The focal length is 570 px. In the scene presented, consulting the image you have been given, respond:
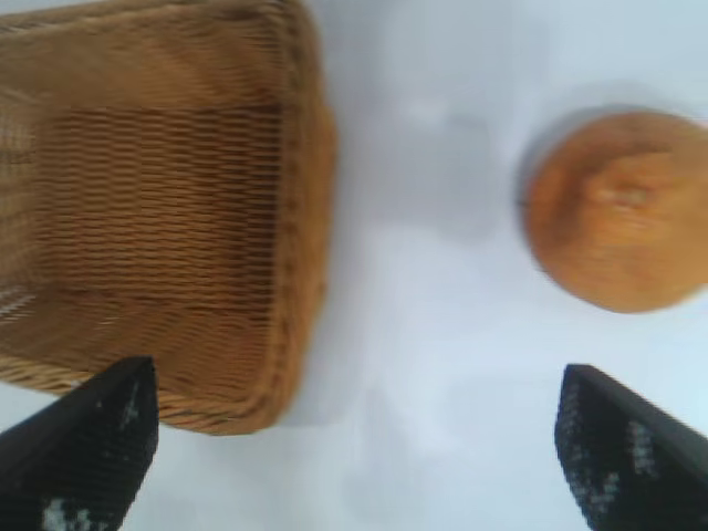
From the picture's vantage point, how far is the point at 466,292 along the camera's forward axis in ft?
0.971

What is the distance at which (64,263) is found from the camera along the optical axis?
0.381 m

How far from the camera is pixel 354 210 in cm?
31.8

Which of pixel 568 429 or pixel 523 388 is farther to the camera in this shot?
pixel 523 388

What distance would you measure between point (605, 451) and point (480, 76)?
8.89 inches

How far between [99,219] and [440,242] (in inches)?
8.85

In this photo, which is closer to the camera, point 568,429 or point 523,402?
point 568,429

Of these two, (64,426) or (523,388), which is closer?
(64,426)

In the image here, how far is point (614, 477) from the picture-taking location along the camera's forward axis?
99 mm

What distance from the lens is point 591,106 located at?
0.885ft

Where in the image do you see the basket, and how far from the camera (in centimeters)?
(167, 199), 35.1 centimeters

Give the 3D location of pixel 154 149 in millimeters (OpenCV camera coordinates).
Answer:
(-127, -64, 351)

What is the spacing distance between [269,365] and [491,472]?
134mm

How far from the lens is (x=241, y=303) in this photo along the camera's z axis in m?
0.335

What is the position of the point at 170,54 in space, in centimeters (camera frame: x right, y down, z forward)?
(-9.4, -9.9, 28.2)

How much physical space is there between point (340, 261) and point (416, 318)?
54mm

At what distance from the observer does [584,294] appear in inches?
10.63

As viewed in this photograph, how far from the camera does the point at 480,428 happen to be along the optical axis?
29.5 cm
